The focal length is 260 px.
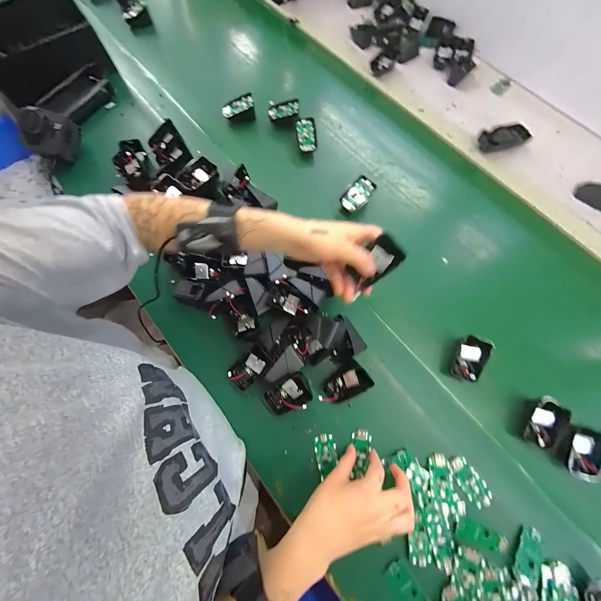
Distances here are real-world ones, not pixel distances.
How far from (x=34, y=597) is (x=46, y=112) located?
0.735m

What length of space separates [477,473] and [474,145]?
0.635 metres

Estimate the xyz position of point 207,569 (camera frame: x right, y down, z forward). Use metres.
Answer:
(-0.073, 0.211, 0.202)

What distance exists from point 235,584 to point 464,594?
28.5 centimetres

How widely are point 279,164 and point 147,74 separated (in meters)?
0.407

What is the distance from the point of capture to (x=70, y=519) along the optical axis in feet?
0.493

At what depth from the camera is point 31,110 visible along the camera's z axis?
0.495 meters

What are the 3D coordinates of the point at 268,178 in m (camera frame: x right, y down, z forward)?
(-0.075, -0.289, 0.608)

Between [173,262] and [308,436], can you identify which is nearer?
[308,436]

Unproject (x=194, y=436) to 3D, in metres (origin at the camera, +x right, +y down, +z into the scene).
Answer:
(-0.109, 0.139, 0.265)

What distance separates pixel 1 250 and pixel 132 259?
118 mm

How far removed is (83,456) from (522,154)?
844 mm

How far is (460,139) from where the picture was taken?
574 millimetres

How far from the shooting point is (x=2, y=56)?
0.572m

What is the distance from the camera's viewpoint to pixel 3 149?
0.905 metres

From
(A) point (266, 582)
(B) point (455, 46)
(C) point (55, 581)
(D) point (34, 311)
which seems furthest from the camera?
(B) point (455, 46)

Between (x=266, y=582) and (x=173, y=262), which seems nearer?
(x=266, y=582)

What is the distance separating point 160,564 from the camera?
0.177 metres

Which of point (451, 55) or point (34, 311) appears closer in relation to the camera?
point (34, 311)

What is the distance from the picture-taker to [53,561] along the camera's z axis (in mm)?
136

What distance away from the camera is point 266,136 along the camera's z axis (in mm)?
589

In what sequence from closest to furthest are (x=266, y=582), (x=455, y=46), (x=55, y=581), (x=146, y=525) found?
1. (x=55, y=581)
2. (x=146, y=525)
3. (x=266, y=582)
4. (x=455, y=46)

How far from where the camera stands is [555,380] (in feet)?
1.479
